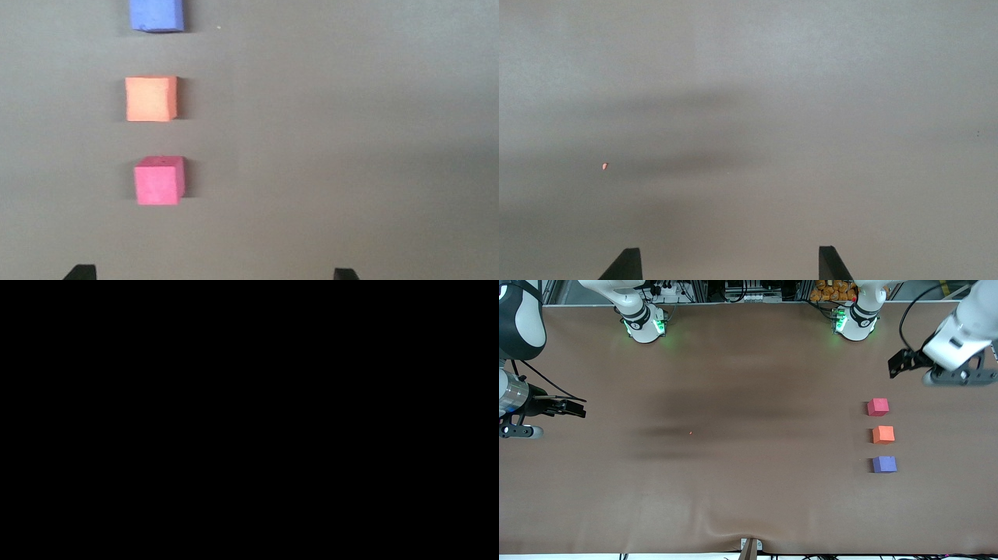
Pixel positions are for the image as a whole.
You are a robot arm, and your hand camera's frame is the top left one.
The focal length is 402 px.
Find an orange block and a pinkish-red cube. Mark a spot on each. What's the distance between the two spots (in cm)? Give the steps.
Orange block: at (151, 100), depth ≈ 55.7 cm
Pinkish-red cube: at (160, 181), depth ≈ 58.5 cm
Offset in the image plane ≈ 11.5 cm
Depth offset = 58.5 - 55.7 = 2.8 cm
Distance = √(offset in the image plane² + depth offset²) = √(11.5² + 2.8²) = 11.8 cm
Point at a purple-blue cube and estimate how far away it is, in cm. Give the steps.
Pixel: (156, 6)
Edges: (129, 9), (183, 6)
Apparent size = √((183 - 129)² + (9 - 6)²) = 54 px
Real size ≈ 7.4 cm
Depth = focal length × real size / apparent size = 402 × 7.4 / 54 = 55.1 cm
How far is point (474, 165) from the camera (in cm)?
61.5
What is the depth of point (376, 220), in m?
0.641
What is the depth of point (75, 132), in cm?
63.5
